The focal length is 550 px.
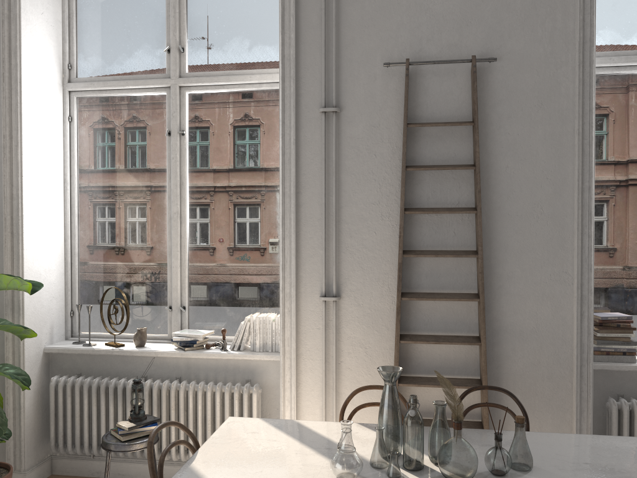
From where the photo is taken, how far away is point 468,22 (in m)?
3.29

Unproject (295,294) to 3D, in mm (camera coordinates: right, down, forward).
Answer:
(-145, 313, 3430)

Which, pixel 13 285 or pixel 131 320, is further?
pixel 131 320

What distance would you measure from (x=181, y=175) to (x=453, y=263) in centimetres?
208

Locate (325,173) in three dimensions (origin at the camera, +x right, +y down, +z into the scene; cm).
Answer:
(4, -43, 340)

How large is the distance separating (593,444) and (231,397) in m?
2.21

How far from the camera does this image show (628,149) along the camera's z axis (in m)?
3.64

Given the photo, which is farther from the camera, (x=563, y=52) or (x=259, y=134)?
(x=259, y=134)

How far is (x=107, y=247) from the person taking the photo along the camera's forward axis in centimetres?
421

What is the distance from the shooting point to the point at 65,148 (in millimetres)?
4192

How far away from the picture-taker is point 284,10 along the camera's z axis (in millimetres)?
3446

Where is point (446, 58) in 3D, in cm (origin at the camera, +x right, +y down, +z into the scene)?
(77, -111, 331)

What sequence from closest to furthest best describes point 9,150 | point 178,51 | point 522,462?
1. point 522,462
2. point 9,150
3. point 178,51

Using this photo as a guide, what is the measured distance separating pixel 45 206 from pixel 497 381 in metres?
3.30

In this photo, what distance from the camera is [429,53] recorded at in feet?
10.9

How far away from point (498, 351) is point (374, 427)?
99 cm

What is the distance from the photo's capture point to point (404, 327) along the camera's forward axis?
3.38m

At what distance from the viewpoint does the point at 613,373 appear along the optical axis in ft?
11.4

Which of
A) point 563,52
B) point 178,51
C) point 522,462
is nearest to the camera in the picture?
point 522,462

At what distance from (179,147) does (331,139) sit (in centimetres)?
128

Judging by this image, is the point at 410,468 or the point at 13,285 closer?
the point at 410,468

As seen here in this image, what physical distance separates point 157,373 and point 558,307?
270 cm

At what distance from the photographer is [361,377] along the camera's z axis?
342cm
